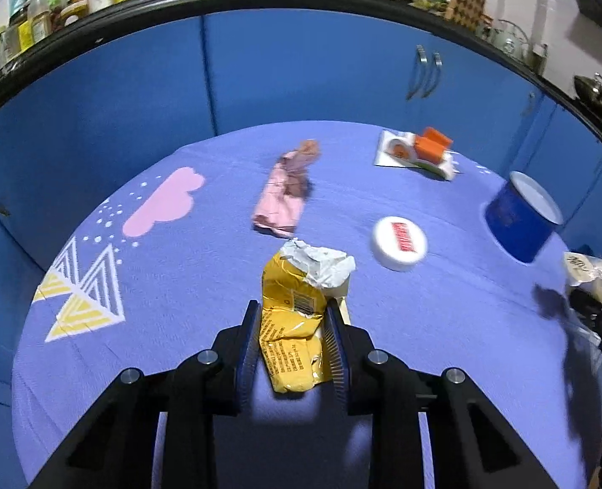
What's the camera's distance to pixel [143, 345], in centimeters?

12.0cm

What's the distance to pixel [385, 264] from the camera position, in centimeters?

16.6cm

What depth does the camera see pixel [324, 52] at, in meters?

0.275m

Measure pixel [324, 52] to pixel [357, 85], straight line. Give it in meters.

0.083m

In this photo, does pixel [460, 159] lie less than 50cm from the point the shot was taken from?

yes

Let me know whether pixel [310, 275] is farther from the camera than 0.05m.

yes

